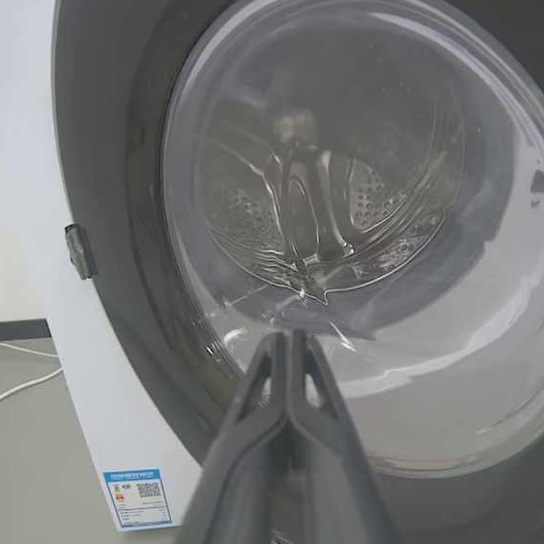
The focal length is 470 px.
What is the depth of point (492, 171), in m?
0.465
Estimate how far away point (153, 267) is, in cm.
39.9
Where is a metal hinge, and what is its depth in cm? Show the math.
Pixel: (75, 236)
Edges: (71, 224), (87, 278)
Apparent size = sqrt((87 - 71)**2 + (278 - 224)**2) = 56 px
Real size ~ 4.8 cm
Depth = focal length * real size / apparent size = 470 * 4.8 / 56 = 40.3 cm
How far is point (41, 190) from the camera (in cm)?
40.9
